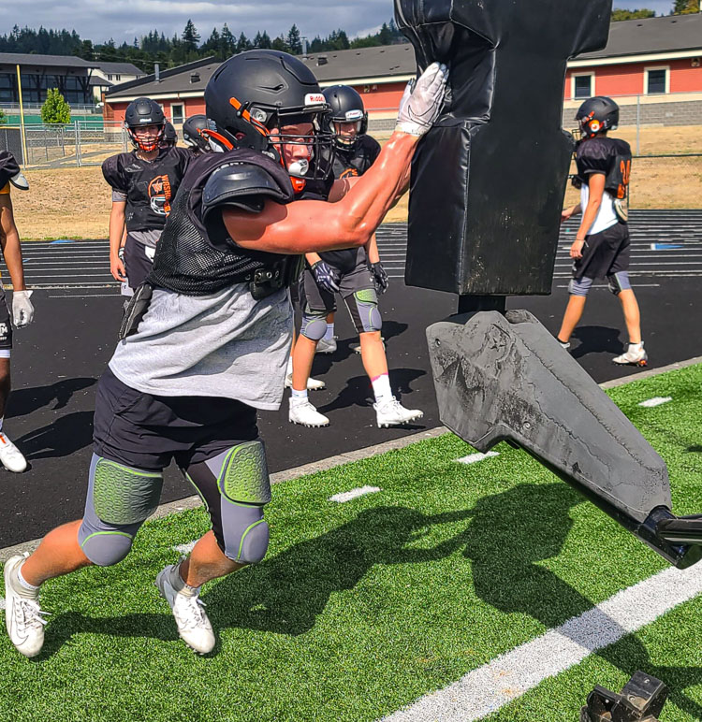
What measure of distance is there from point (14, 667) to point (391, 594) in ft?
4.62

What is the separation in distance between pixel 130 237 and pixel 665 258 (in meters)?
10.7

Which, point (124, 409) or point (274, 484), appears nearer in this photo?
point (124, 409)

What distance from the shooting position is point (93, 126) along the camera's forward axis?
5122 centimetres

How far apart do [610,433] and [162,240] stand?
148cm

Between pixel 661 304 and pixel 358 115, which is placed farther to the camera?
pixel 661 304

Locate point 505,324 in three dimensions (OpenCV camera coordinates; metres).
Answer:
(0.39, -0.09, 2.21)

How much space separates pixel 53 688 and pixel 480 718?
4.57ft

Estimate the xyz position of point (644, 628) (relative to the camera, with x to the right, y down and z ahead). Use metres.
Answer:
(1.07, 0.98, 3.19)

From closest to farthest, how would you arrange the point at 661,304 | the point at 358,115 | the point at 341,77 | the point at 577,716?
the point at 577,716, the point at 358,115, the point at 661,304, the point at 341,77

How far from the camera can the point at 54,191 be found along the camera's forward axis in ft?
92.1

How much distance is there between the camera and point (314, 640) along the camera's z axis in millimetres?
3154

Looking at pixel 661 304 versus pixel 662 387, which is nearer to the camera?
pixel 662 387

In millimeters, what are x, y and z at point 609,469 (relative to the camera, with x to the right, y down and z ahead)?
(600, 253, 2021)

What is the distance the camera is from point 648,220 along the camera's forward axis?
21.1m

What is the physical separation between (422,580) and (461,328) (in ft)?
5.29

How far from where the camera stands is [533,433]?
211 cm

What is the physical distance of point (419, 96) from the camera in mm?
2230

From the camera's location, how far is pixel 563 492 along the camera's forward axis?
14.7 feet

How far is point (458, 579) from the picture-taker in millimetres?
3580

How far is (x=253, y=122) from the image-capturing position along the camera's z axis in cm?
255

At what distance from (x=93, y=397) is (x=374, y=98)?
1676 inches

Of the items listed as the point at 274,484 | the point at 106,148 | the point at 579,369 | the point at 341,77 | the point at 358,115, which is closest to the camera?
the point at 579,369
